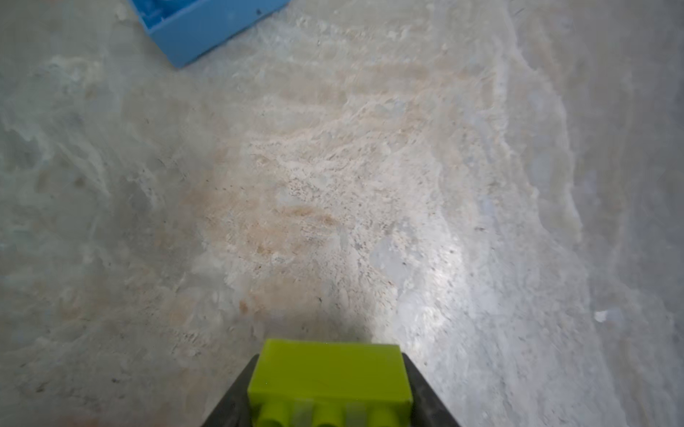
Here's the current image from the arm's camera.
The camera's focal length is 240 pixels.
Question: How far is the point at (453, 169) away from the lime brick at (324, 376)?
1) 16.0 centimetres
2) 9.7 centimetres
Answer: 2

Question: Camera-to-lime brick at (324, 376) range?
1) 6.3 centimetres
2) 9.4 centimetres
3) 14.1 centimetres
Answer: 1

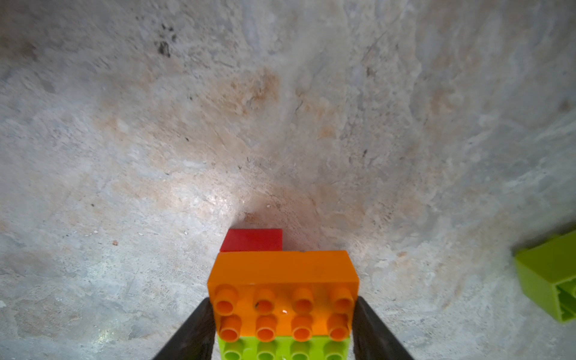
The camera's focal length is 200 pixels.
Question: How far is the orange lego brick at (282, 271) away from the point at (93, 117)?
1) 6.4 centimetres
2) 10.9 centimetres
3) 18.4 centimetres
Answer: 2

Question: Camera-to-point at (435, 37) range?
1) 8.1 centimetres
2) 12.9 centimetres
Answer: 1

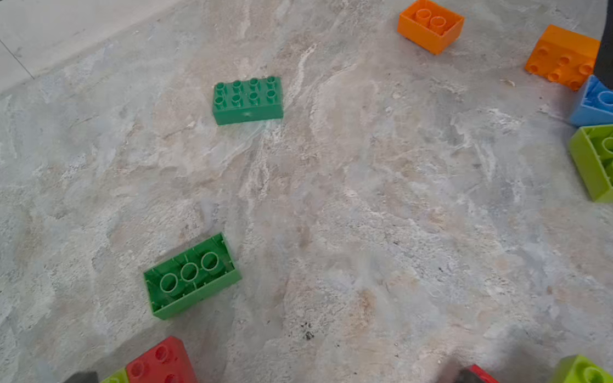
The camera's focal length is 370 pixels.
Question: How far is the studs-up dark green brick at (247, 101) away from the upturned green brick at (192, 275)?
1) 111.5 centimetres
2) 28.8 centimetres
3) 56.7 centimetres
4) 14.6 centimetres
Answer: 4

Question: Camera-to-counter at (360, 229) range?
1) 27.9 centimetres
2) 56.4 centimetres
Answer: 1

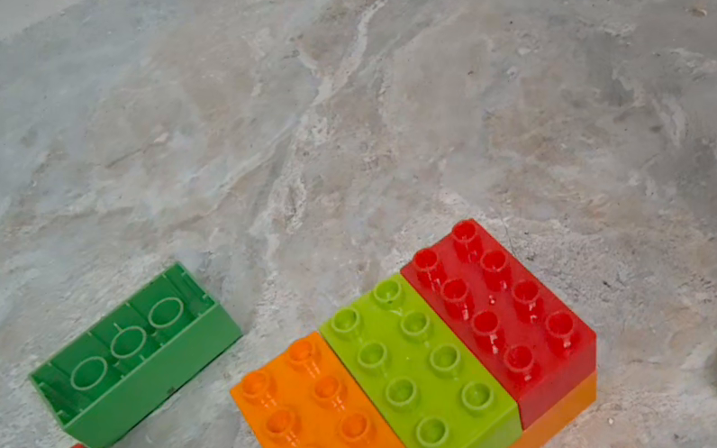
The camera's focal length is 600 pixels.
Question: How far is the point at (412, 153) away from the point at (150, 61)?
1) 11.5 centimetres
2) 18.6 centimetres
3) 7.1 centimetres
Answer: 2

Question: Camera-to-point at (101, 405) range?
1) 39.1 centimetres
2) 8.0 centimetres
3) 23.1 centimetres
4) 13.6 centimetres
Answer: 3

